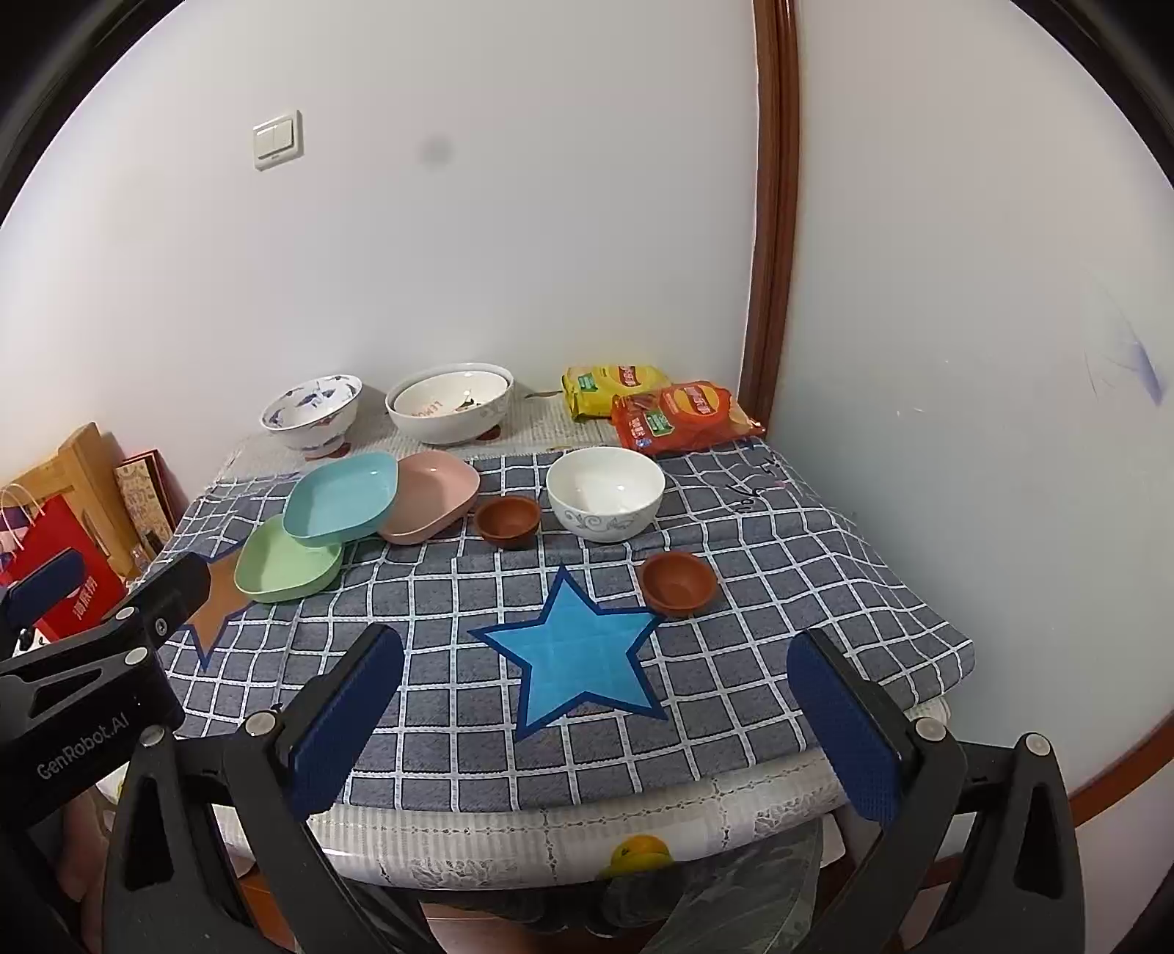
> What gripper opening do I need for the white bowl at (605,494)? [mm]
119 mm.
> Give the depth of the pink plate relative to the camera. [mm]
544 mm.
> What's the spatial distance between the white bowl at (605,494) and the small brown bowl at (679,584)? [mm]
142 mm.
